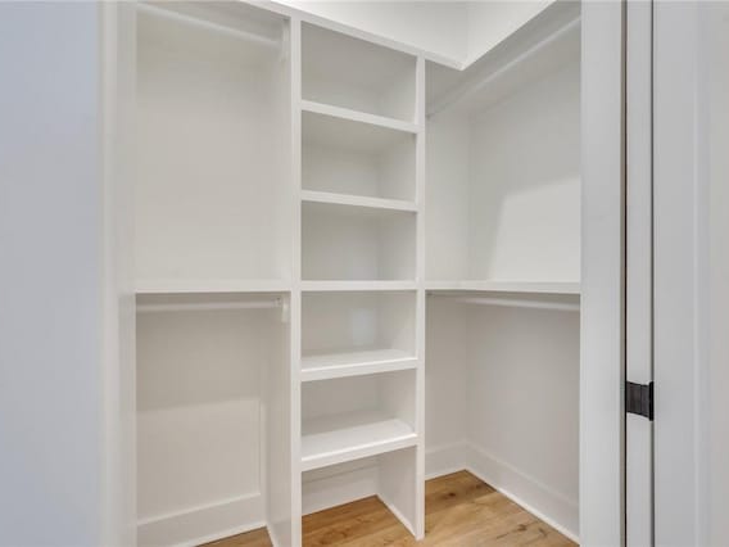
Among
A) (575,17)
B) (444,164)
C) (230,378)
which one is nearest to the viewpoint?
(575,17)

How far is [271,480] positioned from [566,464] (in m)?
1.14

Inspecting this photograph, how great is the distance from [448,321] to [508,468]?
70cm

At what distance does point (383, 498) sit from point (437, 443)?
1.27 ft

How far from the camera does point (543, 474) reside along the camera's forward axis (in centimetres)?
143

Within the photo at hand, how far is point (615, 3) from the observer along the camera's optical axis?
65cm

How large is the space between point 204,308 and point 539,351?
134 cm

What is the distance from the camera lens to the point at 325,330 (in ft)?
4.78

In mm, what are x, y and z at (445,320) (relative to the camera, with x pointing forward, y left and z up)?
(1751, -409, -236)

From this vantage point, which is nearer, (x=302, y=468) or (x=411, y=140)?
(x=302, y=468)

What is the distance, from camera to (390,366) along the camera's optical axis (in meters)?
1.24

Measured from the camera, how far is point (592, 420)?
69 cm

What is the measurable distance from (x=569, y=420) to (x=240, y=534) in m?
1.33

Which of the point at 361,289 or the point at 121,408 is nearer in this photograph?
the point at 121,408

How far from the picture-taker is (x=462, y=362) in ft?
5.92

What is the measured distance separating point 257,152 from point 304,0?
2.11 feet

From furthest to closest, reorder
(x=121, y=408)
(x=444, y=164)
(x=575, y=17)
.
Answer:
1. (x=444, y=164)
2. (x=575, y=17)
3. (x=121, y=408)

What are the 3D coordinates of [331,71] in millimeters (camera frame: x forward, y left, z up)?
(1363, 132, 806)

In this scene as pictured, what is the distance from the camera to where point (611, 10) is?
0.65 metres

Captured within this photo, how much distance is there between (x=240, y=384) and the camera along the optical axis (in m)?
1.34

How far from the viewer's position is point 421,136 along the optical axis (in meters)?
1.28

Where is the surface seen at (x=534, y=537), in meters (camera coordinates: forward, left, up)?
(1.30, -0.63, -0.98)

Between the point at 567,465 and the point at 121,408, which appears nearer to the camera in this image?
the point at 121,408
